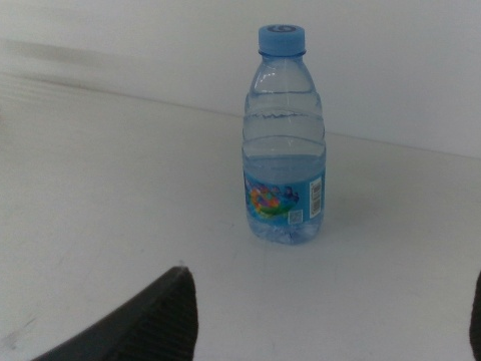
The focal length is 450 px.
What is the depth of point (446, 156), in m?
0.514
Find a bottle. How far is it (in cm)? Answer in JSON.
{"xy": [283, 146], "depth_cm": 32.4}
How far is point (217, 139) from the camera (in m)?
0.534
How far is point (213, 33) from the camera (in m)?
0.547
